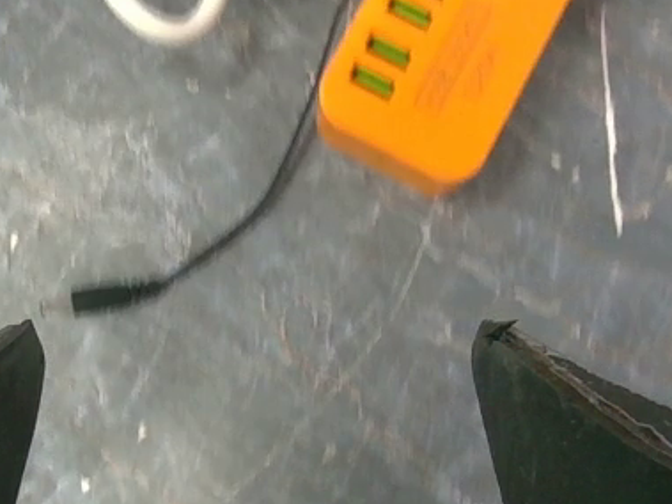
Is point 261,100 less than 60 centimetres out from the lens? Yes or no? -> yes
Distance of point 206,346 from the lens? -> 23.4 centimetres
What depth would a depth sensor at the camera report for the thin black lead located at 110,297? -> 23.3 centimetres
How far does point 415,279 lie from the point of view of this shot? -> 23.6 centimetres
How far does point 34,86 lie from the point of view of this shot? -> 23.8 centimetres
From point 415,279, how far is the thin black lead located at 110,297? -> 9.4 centimetres
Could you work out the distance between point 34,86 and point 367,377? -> 14.0 centimetres
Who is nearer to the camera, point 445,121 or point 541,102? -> point 445,121
